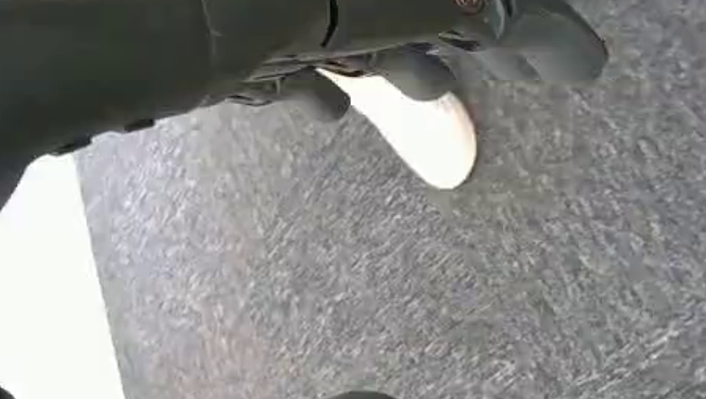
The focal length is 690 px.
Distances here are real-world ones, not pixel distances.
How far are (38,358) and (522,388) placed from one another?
1.185m

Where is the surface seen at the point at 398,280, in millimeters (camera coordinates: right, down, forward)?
(63, 111, 926)

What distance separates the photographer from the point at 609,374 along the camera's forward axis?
674mm

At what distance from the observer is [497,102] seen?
817 millimetres

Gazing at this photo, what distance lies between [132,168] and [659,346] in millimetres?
1279

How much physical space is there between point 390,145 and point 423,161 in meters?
0.095

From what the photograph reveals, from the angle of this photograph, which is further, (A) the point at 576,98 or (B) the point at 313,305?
(B) the point at 313,305

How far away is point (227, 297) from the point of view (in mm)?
1261

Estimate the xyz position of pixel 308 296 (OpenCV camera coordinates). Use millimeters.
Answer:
(-67, 152, 1076)

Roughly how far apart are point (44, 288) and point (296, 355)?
841mm

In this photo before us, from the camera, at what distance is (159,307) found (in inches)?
57.46

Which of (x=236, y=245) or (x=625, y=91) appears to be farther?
(x=236, y=245)

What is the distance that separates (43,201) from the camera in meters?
1.794

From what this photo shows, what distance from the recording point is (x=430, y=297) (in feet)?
2.881

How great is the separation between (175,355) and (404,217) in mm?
697

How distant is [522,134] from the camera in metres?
0.783

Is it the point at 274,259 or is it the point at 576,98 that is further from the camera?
the point at 274,259

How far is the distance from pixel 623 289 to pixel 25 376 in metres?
1.305

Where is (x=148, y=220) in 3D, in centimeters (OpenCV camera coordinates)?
(-44.3, 4.8, 153.5)

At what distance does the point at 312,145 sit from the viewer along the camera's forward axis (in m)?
1.104

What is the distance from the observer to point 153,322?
1478 mm
